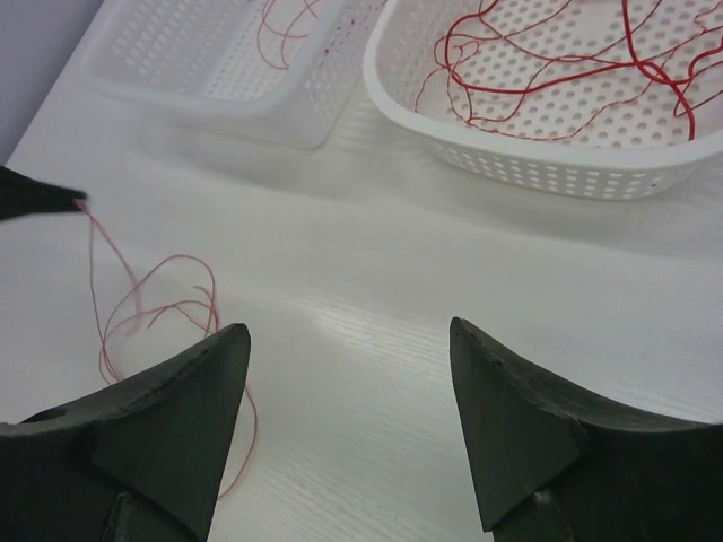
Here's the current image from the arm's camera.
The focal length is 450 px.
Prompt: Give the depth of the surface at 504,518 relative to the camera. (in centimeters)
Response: That's 9.2 centimeters.

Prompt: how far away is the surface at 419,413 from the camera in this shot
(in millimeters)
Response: Estimated at 297 millimeters.

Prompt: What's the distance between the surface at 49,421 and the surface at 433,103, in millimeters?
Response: Somewhere around 361 millimeters.

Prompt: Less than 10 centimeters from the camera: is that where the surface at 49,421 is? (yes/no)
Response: yes

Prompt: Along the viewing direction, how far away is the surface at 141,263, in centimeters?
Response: About 44.1 centimeters.

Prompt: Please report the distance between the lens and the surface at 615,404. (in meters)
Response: About 0.079 meters.

